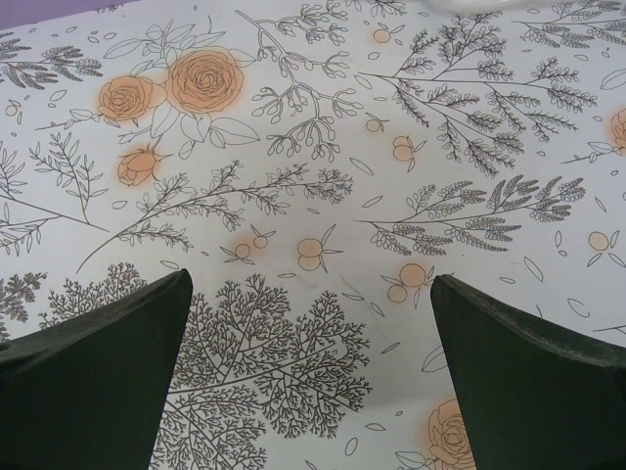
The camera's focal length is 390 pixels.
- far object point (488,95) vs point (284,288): point (488,95)
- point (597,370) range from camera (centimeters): 6.2
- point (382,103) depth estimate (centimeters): 19.6
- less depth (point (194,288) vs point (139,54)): point (194,288)
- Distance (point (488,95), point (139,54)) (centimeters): 18.5
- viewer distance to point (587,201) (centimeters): 18.4
